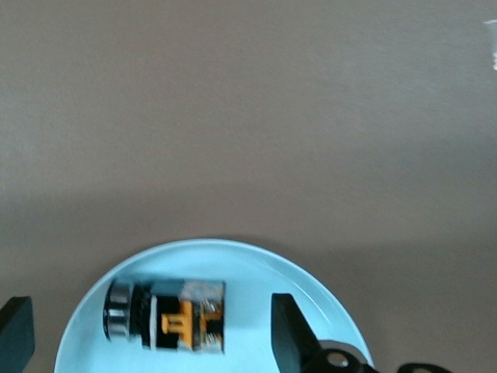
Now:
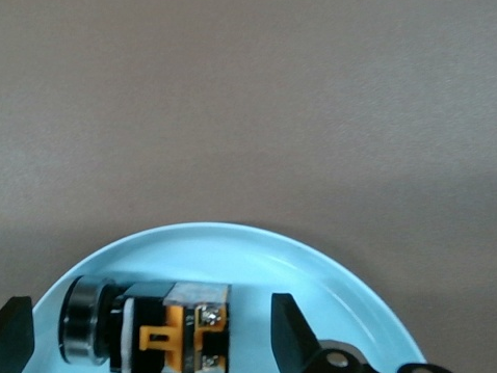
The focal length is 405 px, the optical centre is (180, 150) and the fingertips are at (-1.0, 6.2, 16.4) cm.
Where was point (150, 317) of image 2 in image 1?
[168, 308]
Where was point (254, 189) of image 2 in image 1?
[242, 211]
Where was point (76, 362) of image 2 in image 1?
[116, 340]
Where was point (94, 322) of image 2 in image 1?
[128, 312]
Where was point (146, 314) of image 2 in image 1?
[165, 306]
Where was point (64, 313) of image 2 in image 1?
[107, 306]
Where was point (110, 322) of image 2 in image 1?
[140, 312]
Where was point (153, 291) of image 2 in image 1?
[170, 290]
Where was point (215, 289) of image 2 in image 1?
[214, 286]
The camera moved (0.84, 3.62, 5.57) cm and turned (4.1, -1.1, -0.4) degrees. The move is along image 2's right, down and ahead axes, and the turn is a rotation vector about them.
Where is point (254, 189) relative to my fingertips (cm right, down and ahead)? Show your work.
Same point in image 1: (242, 211)
Lens distortion: small
Without the rotation = (242, 211) rotated by (-4.1, 1.1, 0.4) degrees = (250, 242)
Disparity in y = 242 - 189 = 53 px
Pixels from centre = 242 - 150 = 92 px
Depth = (focal length · move down - pixels from centre · move ahead) / disparity = (405 · 3.62 - 92 · 5.57) / 53 = (1466.1 - 512.44) / 53 = 953.66 / 53 = 18.0 cm
Right of the camera = (x - centre x) · depth / focal length = (254 - 180) · 18.0 / 405 = 3.3 cm
Down from the camera = (y - centre y) · depth / focal length = (189 - 150) · 18.0 / 405 = 1.7 cm
Offset = (right, down, depth) - fingertips = (3.3, 1.7, 18.0) - (-1.0, 6.2, 16.4) = (4.3, -4.5, 1.6) cm
Is that point where the fingertips would close? no
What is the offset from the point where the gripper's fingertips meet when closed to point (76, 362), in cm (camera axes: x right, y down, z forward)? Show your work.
Same point in image 1: (116, 340)
Lens distortion: small
Without the rotation = (116, 340) rotated by (-4.1, 1.1, 0.4) degrees = (120, 376)
Disparity in x = 120 - 76 = 44 px
Pixels from centre = 120 - 180 = -60 px
Depth = (focal length · move right - pixels from centre · move ahead) / disparity = (405 · 0.84 - (-60) · 5.57) / 44 = (340.2 - (-334.2)) / 44 = 674.4 / 44 = 15.3 cm
Right of the camera = (x - centre x) · depth / focal length = (76 - 180) · 15.3 / 405 = -3.9 cm
Down from the camera = (y - centre y) · depth / focal length = (362 - 150) · 15.3 / 405 = 8.0 cm
Offset = (right, down, depth) - fingertips = (-3.9, 8.0, 15.3) - (-1.0, 6.2, 16.4) = (-2.9, 1.8, -1.1) cm
Is that point where the fingertips would close? maybe
